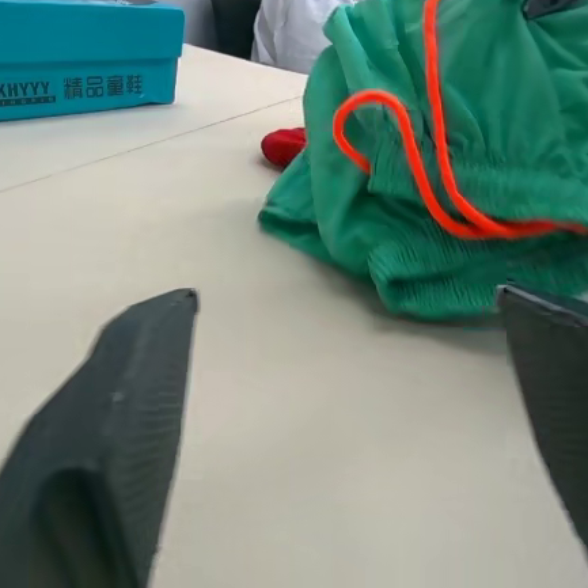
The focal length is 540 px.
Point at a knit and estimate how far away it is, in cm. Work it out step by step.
Position in the image: (556, 99)
Endpoints: (394, 312), (525, 20)
Size in the image = sqrt((525 - 394)^2 + (312 - 20)^2) = 320 px
Actual size: about 15.3 cm
Distance from the camera = focal length * actual size / size in the image = 540 * 15.3 / 320 = 25.8 cm
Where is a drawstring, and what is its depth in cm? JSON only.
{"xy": [484, 227], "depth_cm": 24.6}
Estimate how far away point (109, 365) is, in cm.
6.8
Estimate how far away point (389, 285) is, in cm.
26.1
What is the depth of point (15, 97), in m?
0.425
